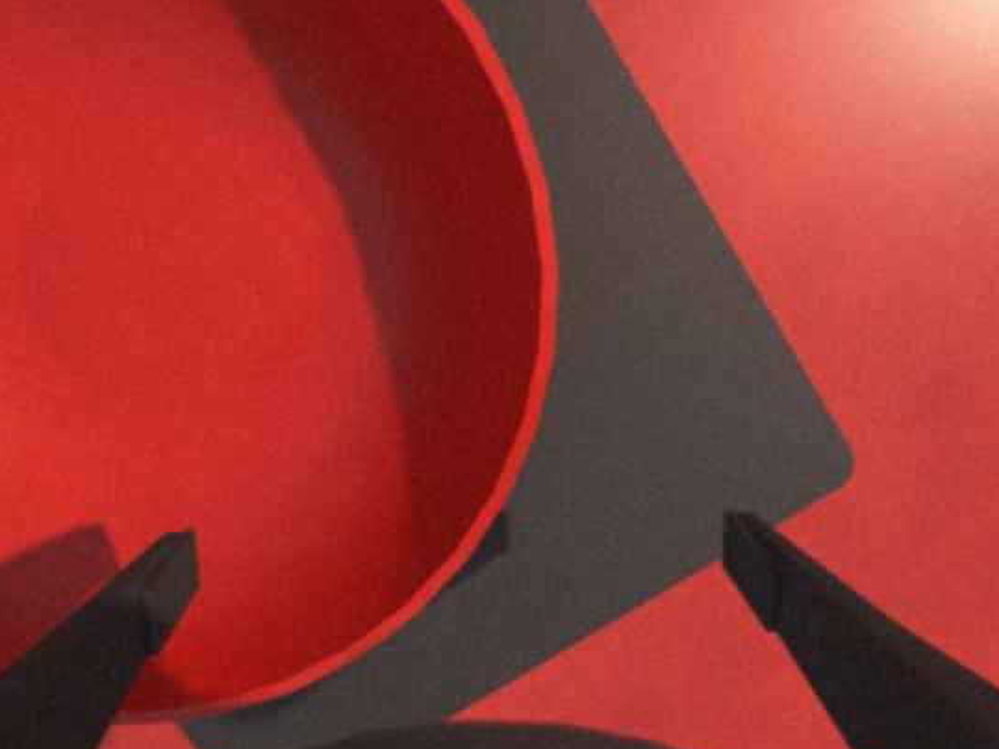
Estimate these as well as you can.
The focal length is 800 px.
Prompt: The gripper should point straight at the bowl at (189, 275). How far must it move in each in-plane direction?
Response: left 68 mm, up 48 mm

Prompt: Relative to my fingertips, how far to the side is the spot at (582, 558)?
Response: right 34 mm

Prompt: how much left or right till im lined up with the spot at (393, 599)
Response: left 14 mm

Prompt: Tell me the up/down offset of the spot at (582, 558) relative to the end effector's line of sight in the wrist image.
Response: down 31 mm

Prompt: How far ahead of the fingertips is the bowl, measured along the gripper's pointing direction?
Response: 54 mm

